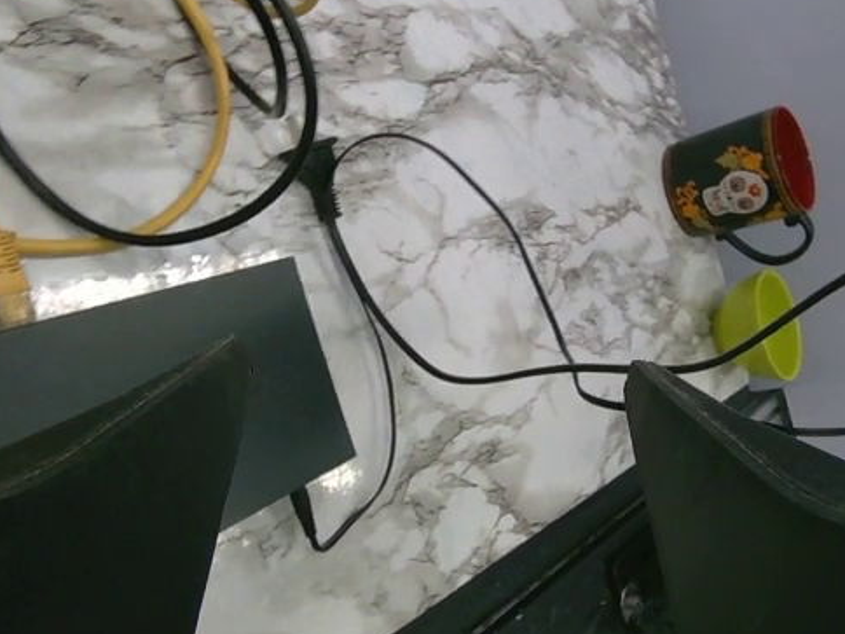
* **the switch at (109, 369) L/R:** left
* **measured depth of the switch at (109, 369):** 25.0 cm
